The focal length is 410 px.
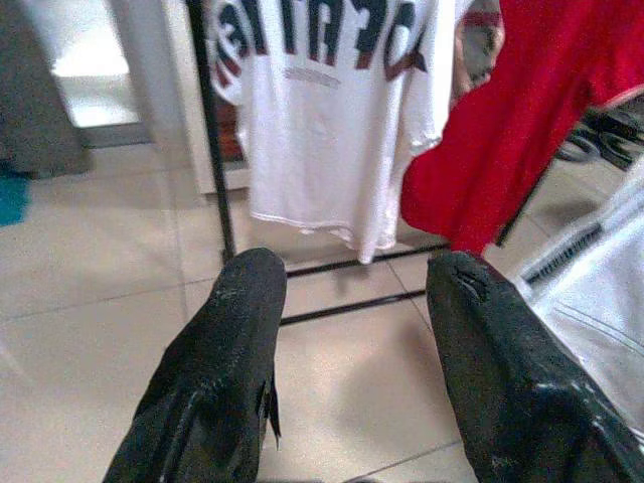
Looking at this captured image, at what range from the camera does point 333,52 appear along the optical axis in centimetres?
57.6

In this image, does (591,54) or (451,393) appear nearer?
(451,393)

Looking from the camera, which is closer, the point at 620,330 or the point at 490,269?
the point at 490,269

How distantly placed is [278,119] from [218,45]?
14.1 centimetres

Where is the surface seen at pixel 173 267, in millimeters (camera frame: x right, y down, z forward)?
(-382, 65, 1041)

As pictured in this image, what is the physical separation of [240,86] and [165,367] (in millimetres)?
669

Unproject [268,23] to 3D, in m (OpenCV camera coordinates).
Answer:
(-0.081, -0.315, 0.590)

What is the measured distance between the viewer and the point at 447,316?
82mm

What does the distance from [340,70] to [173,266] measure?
685 millimetres

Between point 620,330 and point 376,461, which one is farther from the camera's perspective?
point 376,461

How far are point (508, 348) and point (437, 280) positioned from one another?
29 mm

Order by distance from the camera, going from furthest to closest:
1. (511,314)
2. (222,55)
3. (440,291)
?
(222,55) > (440,291) > (511,314)

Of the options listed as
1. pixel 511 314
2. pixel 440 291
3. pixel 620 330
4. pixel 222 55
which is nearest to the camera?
pixel 511 314

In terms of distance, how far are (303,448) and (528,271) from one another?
58.8 cm

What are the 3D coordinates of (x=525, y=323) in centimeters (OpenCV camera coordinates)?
(3.2, 1.3, 6.5)

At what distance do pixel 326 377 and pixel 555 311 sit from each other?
588 millimetres

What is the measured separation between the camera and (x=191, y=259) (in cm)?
106.5

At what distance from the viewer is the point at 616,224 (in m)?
0.31

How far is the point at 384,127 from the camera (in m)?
0.59

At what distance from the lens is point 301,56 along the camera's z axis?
60.2 cm

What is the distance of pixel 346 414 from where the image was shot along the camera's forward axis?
0.80 meters

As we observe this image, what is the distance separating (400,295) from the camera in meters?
1.00

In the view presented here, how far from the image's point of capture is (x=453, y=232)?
0.92 m
